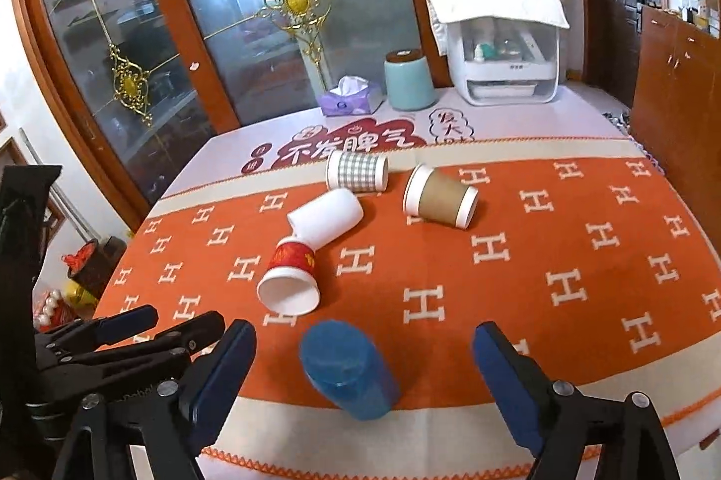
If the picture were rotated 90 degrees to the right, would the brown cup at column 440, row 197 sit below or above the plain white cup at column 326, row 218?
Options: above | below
below
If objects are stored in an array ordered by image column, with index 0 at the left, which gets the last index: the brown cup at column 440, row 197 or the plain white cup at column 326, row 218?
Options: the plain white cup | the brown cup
the brown cup
